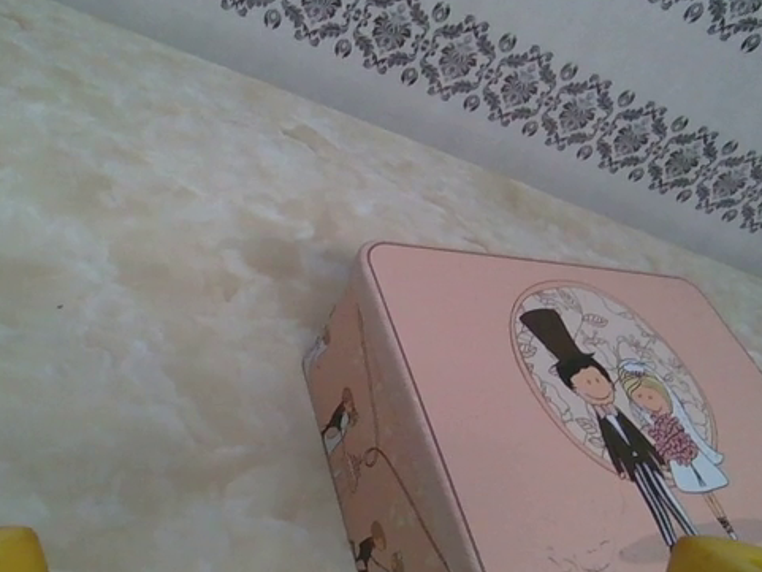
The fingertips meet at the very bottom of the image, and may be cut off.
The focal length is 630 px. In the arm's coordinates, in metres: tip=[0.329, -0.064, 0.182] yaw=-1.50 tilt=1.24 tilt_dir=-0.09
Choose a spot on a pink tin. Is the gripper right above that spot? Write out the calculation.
Pink tin: at (599, 458)
Going straight down, the gripper lands: below the picture
Gap right in the picture ≈ 0.146 m
Gap up in the picture ≈ 0.100 m
Picture right, in the arm's axes = (cos(yaw), sin(yaw)) = (cos(-1.50), sin(-1.50)) = (0.071, -0.997)
Picture up, in the arm's axes = (-sin(yaw), cos(yaw)) = (0.997, 0.071)
Move = gap right × picture right + gap up × picture up = 0.146 × (0.071, -0.997) + 0.100 × (0.997, 0.071) = (0.110, -0.138) m
Goal = tip + move = (0.329, -0.064) + (0.110, -0.138) = (0.439, -0.202) m
Length of the move = √(0.110² + (-0.138)²) = 0.176 m
Lined up (within 0.02 m)? 0.176 ≥ 0.02, so no
